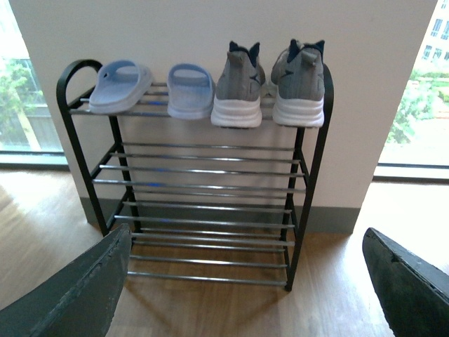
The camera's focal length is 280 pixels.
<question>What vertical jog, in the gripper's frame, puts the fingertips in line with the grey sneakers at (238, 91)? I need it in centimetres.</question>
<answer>4.9 cm down</answer>
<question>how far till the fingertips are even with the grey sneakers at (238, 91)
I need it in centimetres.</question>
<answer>40.0 cm</answer>
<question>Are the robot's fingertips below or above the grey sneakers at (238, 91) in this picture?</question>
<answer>below</answer>
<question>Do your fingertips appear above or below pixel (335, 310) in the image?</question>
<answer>above</answer>
